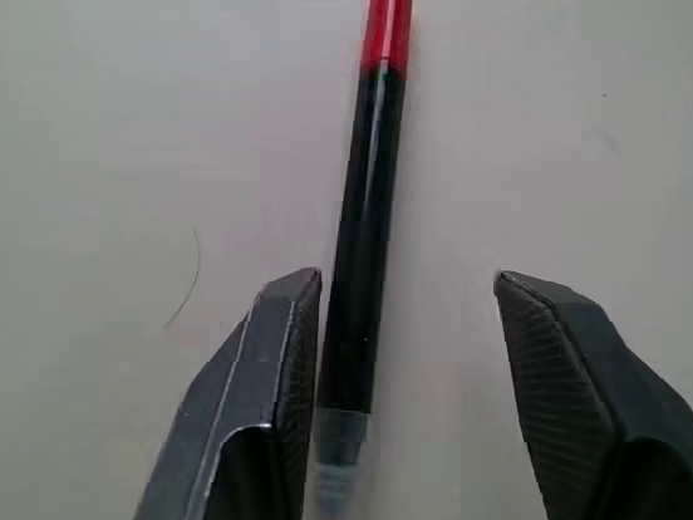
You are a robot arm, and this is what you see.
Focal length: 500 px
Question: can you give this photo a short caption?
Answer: pen between gripper jaws

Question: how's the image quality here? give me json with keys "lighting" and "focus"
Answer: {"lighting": "soft and a bit dim", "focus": "slightly soft"}

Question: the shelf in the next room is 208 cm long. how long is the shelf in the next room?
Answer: the shelf in the next room is 208 cm long.

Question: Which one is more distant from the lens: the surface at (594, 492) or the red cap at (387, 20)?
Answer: red cap at (387, 20)

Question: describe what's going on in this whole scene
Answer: a slim black pen or marker with a red end lies on a plain pale surface. two dark gripper jaws with ridged inner faces are open on either side of it. there's also a thin, curved hair-like strand on the surface to the left.

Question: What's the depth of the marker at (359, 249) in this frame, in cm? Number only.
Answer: 10.9

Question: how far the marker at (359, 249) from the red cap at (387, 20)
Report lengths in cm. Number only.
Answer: 6.0

